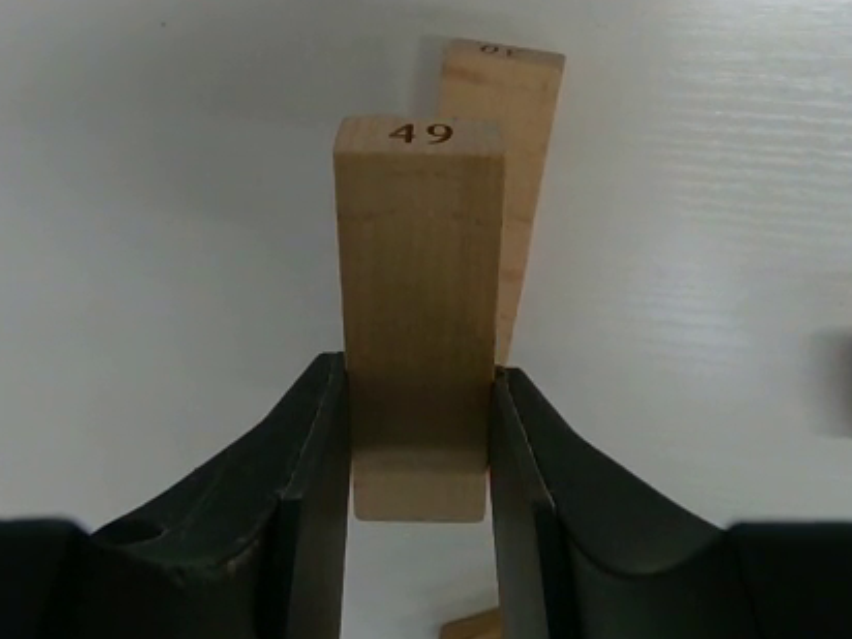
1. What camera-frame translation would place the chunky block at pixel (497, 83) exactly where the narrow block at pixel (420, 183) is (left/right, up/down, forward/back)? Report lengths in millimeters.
left by 15, down by 26, back by 52
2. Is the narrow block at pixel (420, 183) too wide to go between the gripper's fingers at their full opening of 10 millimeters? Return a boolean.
true
